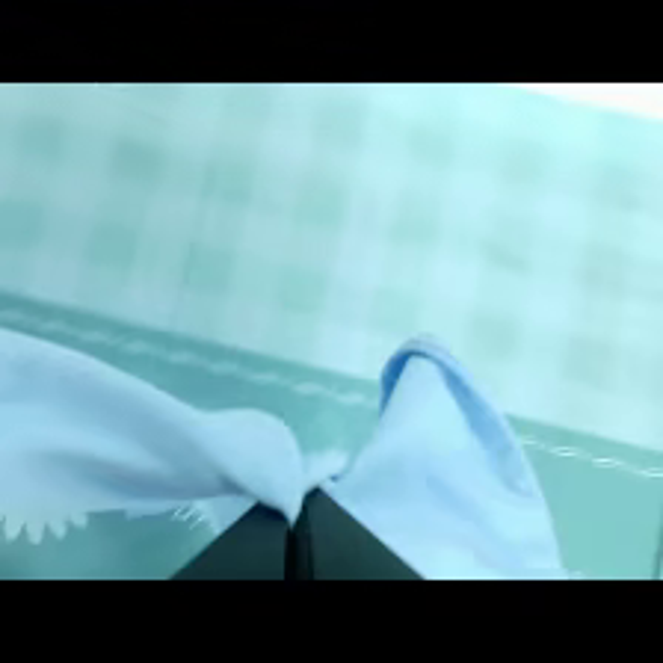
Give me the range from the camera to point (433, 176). Point (433, 176) sits about 0.591m away.
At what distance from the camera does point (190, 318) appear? About 0.560m.
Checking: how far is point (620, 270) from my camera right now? I'd estimate 0.583m.
